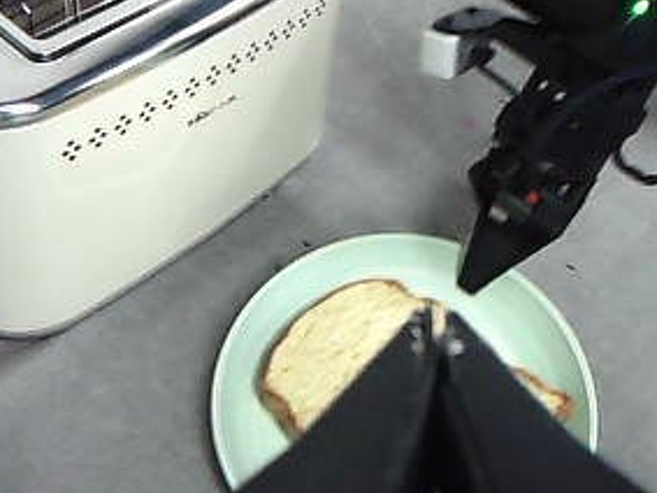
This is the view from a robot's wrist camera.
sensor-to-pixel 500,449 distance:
9.5 cm
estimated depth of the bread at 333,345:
57.3 cm
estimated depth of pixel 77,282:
55.3 cm
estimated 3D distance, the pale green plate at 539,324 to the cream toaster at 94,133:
27.0 cm
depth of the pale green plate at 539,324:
59.8 cm
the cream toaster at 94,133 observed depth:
48.1 cm
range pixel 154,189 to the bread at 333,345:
12.5 cm
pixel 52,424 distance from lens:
55.8 cm
